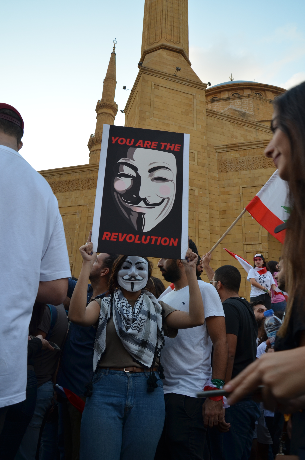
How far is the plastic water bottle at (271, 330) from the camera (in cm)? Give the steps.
Endpoints: (271, 309), (273, 348)
True span ≈ 17.8 cm
Apparent span = √((273 - 271)² + (348 - 309)²) = 39 px
Focal length ≈ 340 px
Distance = focal length × true span / apparent span = 340 × 17.8 / 39 = 155.2 cm
